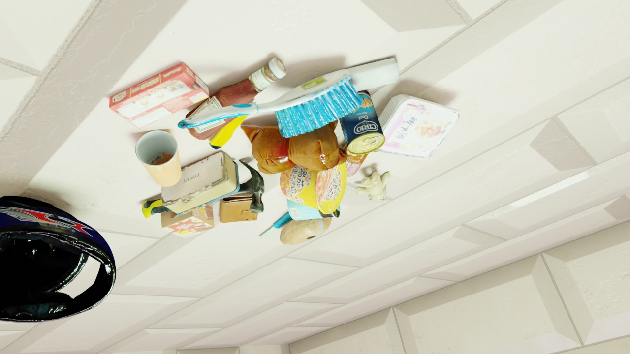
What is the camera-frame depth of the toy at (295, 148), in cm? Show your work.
Edges: (253, 156), (346, 153)
Actual span across the view ≈ 18.7 cm
Span in the image = √((346 - 253)² + (156 - 153)²) = 93 px
Focal length ≈ 450 px
Distance = focal length × actual span / span in the image = 450 × 18.7 / 93 = 90.5 cm
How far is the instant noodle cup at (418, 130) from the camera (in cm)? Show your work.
Edges: (378, 118), (458, 118)
Actual span across the view ≈ 17.0 cm
Span in the image = 458 - 378 = 80 px
Distance = focal length × actual span / span in the image = 450 × 17.0 / 80 = 95.6 cm
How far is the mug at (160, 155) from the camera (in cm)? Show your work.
Edges: (163, 130), (163, 186)
Actual span across the view ≈ 11.4 cm
Span in the image = 186 - 130 = 56 px
Distance = focal length × actual span / span in the image = 450 × 11.4 / 56 = 91.6 cm
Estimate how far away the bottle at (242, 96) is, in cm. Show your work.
Edges: (189, 132), (281, 60)
Actual span across the view ≈ 20.5 cm
Span in the image = √((281 - 189)² + (132 - 60)²) = 117 px
Distance = focal length × actual span / span in the image = 450 × 20.5 / 117 = 78.8 cm
